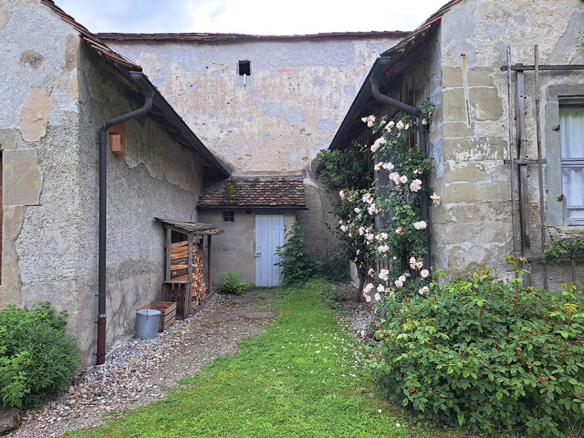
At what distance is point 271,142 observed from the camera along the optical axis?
1224 cm

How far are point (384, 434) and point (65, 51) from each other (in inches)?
189

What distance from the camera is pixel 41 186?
4094mm

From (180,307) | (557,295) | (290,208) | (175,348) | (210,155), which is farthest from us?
(290,208)

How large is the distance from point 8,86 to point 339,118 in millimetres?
9465

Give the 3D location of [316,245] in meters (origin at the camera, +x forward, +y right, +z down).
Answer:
(11.66, 0.76, 0.81)

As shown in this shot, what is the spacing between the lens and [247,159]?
1220 centimetres

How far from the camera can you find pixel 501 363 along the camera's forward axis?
285 centimetres

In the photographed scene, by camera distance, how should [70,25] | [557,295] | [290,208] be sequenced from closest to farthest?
[557,295]
[70,25]
[290,208]

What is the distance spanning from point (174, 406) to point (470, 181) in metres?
3.67

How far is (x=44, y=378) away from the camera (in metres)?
3.35

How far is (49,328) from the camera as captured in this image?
12.1ft

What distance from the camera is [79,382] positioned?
12.8 ft

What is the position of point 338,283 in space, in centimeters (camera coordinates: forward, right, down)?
(1043, 127, 176)

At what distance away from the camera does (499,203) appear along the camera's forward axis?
4016mm

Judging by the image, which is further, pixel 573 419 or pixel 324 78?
pixel 324 78

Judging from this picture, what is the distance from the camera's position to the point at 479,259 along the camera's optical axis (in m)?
4.01

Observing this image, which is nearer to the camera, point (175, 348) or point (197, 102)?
point (175, 348)

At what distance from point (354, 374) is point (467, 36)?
3802mm

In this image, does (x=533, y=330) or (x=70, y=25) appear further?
(x=70, y=25)

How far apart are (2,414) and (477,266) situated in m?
4.55

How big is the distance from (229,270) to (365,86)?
23.4ft

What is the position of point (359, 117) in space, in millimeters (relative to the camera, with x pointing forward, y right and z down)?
(6723, 1182, -1796)
